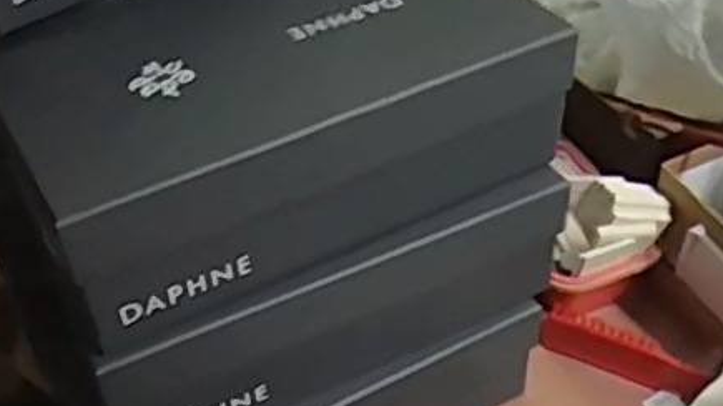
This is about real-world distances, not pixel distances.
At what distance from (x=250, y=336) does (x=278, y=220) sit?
0.244ft

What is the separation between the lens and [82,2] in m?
0.573

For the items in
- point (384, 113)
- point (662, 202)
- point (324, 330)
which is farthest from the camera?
point (662, 202)

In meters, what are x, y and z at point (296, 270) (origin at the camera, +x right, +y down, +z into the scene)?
(-0.036, 0.038, 0.537)

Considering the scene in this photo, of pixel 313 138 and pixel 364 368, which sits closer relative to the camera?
pixel 313 138

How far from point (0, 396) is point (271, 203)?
113.0 centimetres

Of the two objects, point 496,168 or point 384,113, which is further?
point 496,168

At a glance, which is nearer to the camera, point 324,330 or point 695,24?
point 324,330

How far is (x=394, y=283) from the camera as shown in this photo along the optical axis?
0.568 metres

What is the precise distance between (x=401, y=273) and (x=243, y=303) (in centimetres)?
9.9

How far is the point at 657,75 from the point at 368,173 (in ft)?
1.165

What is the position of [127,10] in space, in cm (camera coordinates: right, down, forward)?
(-14.4, -11.8, 59.0)

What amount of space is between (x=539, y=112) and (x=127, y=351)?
0.878 feet

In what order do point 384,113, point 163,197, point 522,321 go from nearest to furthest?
point 163,197
point 384,113
point 522,321

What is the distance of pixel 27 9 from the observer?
55.2cm

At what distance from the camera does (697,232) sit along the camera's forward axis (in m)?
0.685

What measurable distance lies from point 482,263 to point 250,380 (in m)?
0.159

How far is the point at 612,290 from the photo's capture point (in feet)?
2.430

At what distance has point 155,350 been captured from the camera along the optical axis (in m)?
0.507

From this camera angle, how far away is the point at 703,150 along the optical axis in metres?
0.738

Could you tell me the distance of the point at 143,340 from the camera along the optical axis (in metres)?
0.504

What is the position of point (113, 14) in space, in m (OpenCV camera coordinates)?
(-0.150, -0.114, 0.581)

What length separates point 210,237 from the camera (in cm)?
48.5
